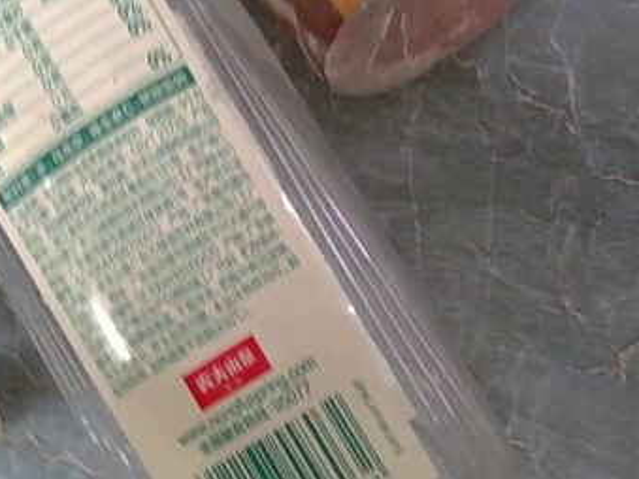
camera range to the surface at [100, 168] (centimetres) = 11.2
can see the white-green bottle = yes
camera range to the surface at [464, 138] (centimetres) = 17.6
